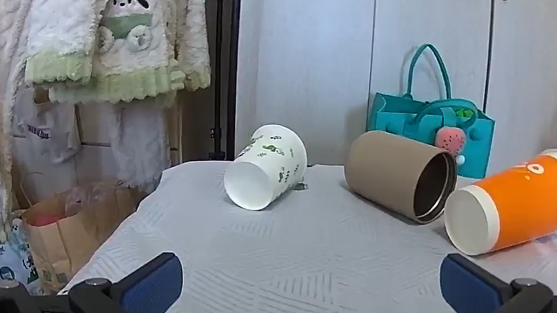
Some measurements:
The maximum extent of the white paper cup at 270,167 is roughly 0.094 m.
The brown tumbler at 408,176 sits 0.354 m from the camera.
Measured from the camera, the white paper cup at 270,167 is 0.368 m away.
